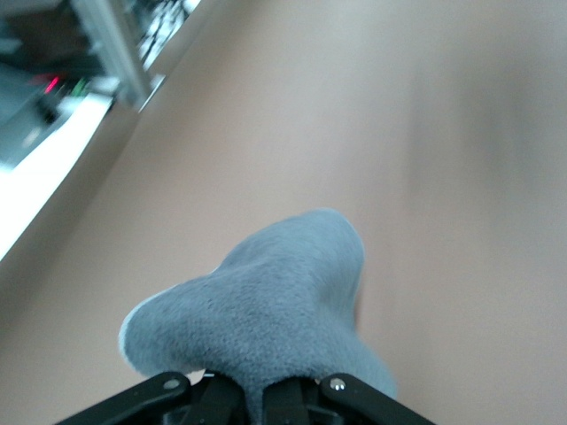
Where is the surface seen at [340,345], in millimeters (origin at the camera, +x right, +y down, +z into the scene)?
(20, 48, 127)

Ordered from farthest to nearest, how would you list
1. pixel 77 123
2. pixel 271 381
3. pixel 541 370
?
pixel 77 123 → pixel 541 370 → pixel 271 381

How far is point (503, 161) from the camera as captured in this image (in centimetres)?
48.7

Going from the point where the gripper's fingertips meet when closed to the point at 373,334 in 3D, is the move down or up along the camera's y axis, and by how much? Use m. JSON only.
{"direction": "down", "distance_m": 0.063}

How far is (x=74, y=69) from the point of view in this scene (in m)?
0.514

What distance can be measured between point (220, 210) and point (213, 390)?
0.338 m

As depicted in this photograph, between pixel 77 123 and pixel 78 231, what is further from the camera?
pixel 77 123

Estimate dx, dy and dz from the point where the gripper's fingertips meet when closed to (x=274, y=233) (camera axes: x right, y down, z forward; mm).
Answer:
(4, -53, 13)

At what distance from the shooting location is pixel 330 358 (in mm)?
118

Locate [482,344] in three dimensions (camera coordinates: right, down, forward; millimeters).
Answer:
(207, 136, 359)

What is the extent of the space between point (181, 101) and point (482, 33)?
0.573 m

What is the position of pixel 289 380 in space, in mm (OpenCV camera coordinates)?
(1, 54, 112)

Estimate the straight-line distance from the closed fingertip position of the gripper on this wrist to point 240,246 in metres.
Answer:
0.052

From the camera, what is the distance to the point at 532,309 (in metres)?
0.380

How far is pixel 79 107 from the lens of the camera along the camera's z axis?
0.510 meters

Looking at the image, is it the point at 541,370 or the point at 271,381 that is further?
the point at 541,370

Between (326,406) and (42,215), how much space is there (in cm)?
45.4

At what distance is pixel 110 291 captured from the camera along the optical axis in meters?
0.378

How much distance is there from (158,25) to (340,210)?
0.493m

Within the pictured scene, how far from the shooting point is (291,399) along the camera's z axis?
97 millimetres

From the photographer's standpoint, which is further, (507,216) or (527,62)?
(527,62)

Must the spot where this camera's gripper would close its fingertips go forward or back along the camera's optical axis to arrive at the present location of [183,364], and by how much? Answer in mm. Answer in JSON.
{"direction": "back", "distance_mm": 41}

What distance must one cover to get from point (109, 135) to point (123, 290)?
9.50 inches

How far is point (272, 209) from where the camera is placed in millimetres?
437

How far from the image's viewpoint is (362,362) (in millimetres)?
137

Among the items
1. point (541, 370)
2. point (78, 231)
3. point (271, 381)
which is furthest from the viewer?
point (78, 231)

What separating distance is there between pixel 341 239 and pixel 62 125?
48.9 cm
